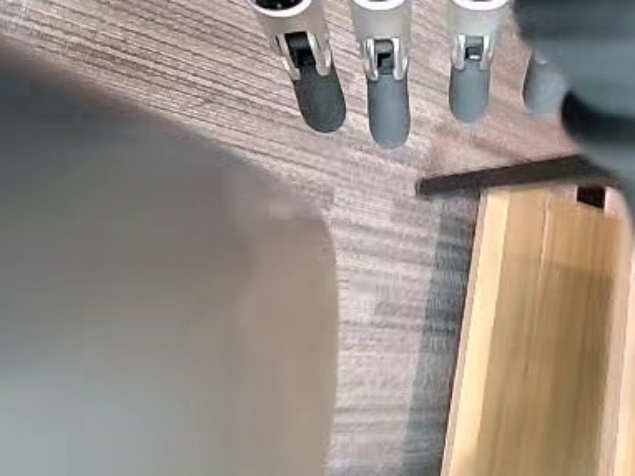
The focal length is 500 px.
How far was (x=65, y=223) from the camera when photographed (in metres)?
0.080

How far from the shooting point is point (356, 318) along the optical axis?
528 millimetres

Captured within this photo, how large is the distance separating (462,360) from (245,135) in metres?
0.296

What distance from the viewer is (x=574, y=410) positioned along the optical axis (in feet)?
1.650

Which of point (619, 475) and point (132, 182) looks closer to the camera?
point (132, 182)

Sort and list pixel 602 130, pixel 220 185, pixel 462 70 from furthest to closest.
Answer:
pixel 462 70, pixel 220 185, pixel 602 130

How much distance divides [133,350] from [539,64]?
10.6 cm

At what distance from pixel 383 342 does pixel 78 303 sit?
1.594 feet

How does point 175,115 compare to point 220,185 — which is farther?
point 175,115

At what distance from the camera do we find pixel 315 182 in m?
0.506

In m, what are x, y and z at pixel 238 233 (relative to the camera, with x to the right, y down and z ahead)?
(-0.016, -0.001, 0.109)

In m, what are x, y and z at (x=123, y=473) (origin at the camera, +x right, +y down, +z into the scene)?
(-0.025, 0.032, 0.077)

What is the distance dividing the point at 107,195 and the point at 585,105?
7.3 centimetres

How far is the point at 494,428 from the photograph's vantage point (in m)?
0.471

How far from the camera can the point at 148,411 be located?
0.080 metres

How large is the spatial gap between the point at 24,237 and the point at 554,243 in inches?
20.24

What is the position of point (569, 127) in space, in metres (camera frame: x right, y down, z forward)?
(0.033, -0.014, 0.060)

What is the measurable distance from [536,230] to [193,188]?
45.9 cm

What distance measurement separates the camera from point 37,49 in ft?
1.356

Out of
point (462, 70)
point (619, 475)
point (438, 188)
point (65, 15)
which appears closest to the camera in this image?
point (462, 70)

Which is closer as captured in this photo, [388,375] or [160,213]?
[160,213]

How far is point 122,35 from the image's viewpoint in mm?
435

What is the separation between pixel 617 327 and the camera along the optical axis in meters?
0.342
